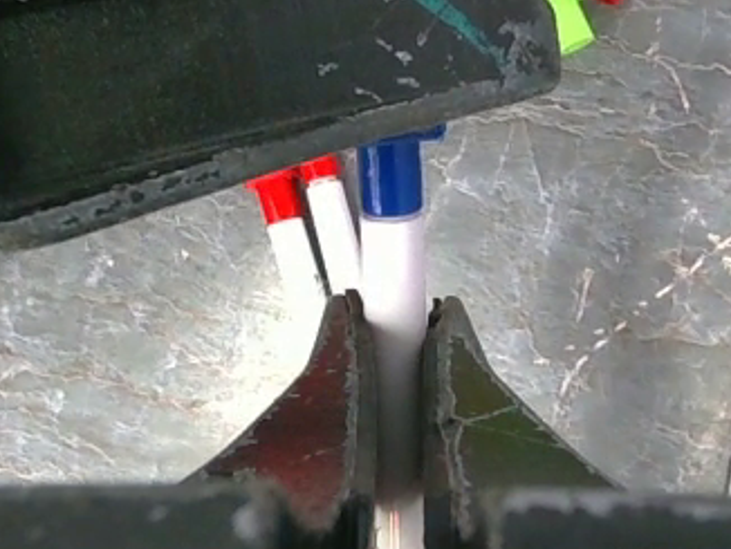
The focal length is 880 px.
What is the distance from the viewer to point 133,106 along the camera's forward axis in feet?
0.304

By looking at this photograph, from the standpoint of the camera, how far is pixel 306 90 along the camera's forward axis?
3.95 inches

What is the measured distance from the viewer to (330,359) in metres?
0.113

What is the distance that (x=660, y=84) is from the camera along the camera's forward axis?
7.79 inches

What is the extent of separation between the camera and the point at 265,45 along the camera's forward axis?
0.097 m

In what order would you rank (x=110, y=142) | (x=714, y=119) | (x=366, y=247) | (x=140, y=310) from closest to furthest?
(x=110, y=142), (x=366, y=247), (x=714, y=119), (x=140, y=310)

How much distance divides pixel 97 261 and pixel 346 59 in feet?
0.530

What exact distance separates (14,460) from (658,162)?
0.193 metres

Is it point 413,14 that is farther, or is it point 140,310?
point 140,310

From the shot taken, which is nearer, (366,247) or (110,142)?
(110,142)

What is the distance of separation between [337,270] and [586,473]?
14.4 cm

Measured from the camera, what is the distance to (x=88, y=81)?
90mm

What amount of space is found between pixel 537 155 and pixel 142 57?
5.21 inches

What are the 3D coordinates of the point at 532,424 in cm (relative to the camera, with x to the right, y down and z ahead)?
(1.8, 1.6, 9.3)

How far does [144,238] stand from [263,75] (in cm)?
15.1

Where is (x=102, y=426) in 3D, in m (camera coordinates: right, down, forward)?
(-0.072, 0.042, 0.246)

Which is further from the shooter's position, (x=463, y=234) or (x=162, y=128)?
(x=463, y=234)

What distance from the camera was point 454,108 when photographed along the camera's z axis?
0.350ft

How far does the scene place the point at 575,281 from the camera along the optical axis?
0.206 meters

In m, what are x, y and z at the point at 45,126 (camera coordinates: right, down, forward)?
(-0.032, -0.015, 0.089)

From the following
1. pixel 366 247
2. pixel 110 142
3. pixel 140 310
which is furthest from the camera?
pixel 140 310

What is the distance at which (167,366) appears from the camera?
9.43 inches
